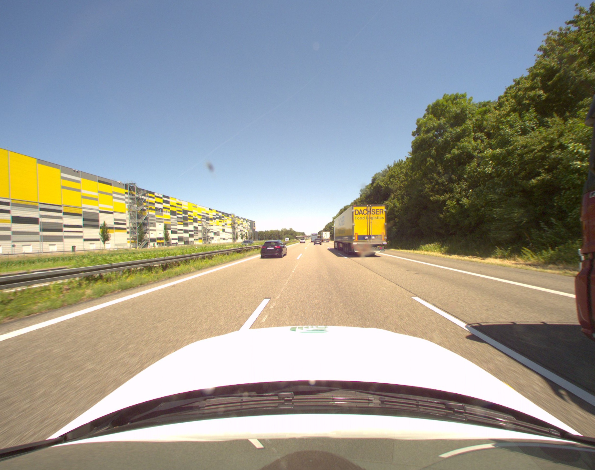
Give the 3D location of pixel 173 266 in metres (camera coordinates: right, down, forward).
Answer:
(-6.95, 1.77, 13.65)

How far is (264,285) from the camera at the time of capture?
8.04 meters

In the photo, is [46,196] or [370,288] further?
[46,196]

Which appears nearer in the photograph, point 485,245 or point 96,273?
point 96,273

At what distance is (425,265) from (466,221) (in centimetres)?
1084

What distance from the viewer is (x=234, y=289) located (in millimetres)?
7383

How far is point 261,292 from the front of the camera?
6964mm

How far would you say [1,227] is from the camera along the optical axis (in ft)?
211

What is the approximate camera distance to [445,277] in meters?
8.27

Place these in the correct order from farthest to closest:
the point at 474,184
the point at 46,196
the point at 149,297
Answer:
the point at 46,196
the point at 474,184
the point at 149,297

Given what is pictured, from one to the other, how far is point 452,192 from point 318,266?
18.7 m

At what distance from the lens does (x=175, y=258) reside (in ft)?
44.2

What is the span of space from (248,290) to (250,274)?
332 centimetres

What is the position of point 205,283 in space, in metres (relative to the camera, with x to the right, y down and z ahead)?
(-3.27, 1.73, 8.60)

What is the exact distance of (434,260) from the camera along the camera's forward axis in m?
14.4

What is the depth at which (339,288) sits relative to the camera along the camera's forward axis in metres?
6.98

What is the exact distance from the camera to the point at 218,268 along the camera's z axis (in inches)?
515

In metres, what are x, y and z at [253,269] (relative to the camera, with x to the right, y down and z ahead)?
(-2.21, 1.75, 12.05)

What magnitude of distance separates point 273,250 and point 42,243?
92.6 metres

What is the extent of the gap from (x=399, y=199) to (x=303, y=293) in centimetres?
3577

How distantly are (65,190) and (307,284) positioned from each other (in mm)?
106465

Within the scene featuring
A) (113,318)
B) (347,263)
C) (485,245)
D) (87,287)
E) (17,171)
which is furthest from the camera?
(17,171)

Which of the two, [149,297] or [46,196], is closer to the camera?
[149,297]
